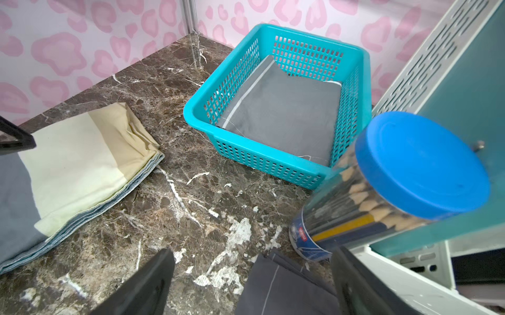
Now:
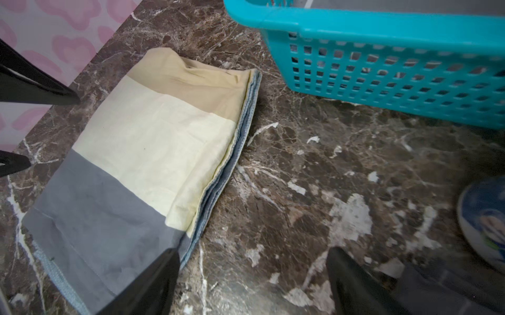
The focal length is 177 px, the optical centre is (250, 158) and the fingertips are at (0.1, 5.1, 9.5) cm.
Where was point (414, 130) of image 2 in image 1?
[279, 186]
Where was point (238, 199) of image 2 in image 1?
[174, 219]
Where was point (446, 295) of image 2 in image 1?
[272, 265]
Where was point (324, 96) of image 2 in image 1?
[237, 161]
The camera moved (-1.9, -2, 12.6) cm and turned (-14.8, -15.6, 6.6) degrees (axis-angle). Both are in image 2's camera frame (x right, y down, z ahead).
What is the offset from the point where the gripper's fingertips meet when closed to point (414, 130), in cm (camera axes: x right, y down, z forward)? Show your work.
In image 1: (279, 186)
Lens distortion: small
Without the rotation = (279, 186) rotated by (14.8, 15.6, -6.6) degrees = (333, 133)
Shift in x = 333 - 414 = -81 px
Pixels from centre = 333 - 250 = 83 px
Depth = (focal length * move right - pixels from centre * move ahead) / shift = (177 * (-1.9) - 83 * 12.6) / (-81) = (-336.3 - 1045.8) / (-81) = -1382.1 / (-81) = 17.1 cm
Right of the camera: about 16.0 cm
Down from the camera: about -2.5 cm
Offset = (right, down, depth) - fingertips = (16.0, -2.5, 17.1) - (0.1, 5.1, 9.5) = (15.9, -7.6, 7.6) cm
If I closed now, would that point be between the fingertips? no
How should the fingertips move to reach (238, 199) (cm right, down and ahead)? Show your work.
In image 1: (174, 219)
Lens distortion: small, but non-square pixels can throw off triangulation
Depth by eye: about 18.4 cm
Right of the camera: about -1.2 cm
Down from the camera: about 4.0 cm
Offset = (right, down, depth) - fingertips = (-1.2, 4.0, 18.4) - (0.1, 5.1, 9.5) = (-1.3, -1.1, 8.9) cm
If I closed now, would that point be between the fingertips? no
